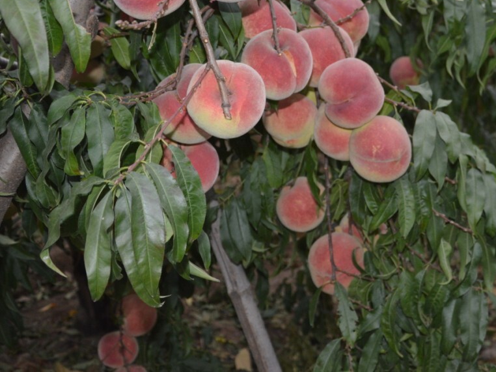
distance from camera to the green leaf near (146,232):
0.856m
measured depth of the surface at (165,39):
1.095m
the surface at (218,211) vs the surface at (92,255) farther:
the surface at (218,211)
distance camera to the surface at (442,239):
1.282m
